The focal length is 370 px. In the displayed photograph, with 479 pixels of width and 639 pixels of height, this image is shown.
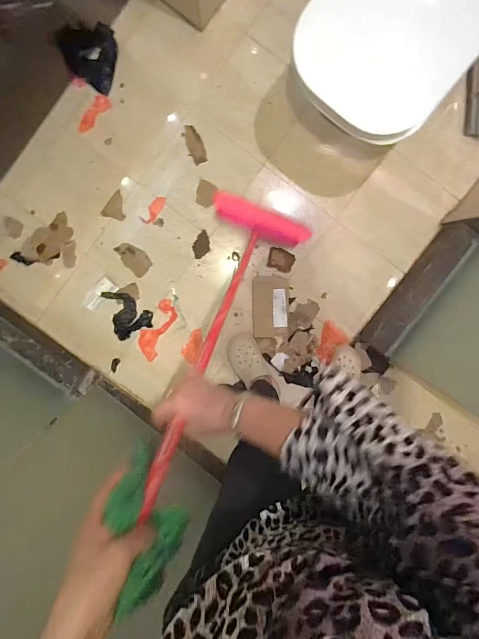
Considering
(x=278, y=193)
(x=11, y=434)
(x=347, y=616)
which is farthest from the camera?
(x=278, y=193)

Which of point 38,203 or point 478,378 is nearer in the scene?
point 478,378

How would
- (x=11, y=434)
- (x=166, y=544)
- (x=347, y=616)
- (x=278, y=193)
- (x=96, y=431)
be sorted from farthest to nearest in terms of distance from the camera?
1. (x=278, y=193)
2. (x=96, y=431)
3. (x=11, y=434)
4. (x=166, y=544)
5. (x=347, y=616)

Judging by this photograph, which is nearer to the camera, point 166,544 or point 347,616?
point 347,616

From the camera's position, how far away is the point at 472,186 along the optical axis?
46.57 inches

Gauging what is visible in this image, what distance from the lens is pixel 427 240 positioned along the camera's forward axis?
1193mm

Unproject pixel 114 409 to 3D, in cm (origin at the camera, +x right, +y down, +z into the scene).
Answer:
(-39.1, 27.6, 119.7)

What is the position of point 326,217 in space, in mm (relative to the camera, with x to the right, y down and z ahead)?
(292, -347, 1224)

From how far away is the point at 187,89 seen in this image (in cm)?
116.6

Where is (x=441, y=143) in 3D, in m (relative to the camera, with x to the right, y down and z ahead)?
(0.669, -0.586, 1.181)

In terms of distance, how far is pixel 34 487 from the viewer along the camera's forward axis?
893 millimetres

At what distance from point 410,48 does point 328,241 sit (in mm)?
582

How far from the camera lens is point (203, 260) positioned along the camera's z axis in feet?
4.100

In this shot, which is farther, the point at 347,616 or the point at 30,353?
the point at 30,353

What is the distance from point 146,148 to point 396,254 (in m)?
0.902

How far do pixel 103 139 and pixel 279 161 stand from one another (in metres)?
0.583

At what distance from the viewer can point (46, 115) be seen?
1180mm

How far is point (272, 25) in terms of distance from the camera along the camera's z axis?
3.661 ft

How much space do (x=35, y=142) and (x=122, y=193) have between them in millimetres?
335

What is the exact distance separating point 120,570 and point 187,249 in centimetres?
100.2

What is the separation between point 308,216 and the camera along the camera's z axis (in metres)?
1.224

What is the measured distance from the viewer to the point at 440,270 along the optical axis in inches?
44.06

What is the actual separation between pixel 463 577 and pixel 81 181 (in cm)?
130.7
